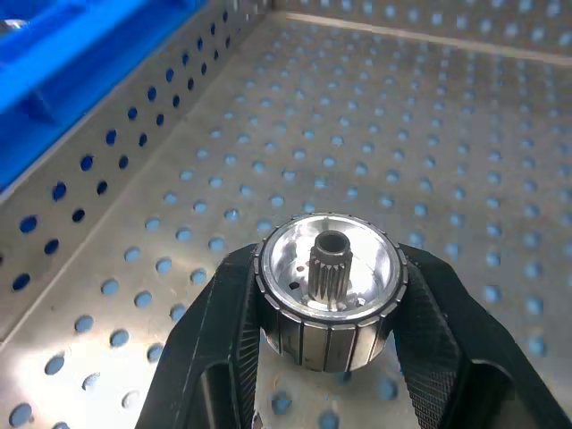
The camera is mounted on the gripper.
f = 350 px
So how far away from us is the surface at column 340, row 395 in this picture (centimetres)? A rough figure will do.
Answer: 12
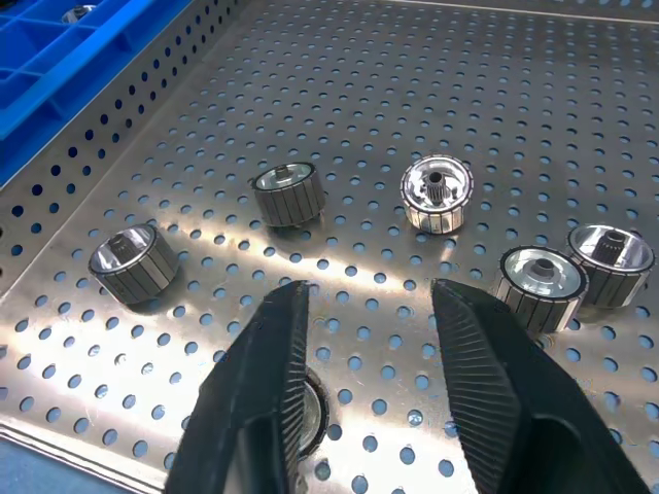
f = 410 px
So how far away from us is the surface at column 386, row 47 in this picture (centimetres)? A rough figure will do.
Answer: 33
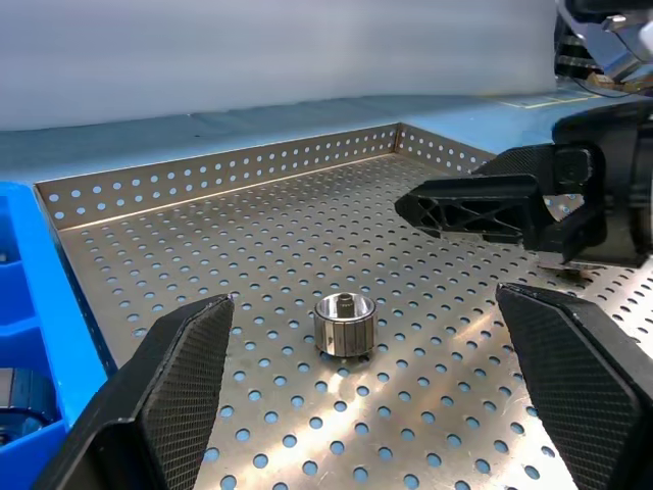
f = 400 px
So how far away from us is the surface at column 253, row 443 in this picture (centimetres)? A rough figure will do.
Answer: 18
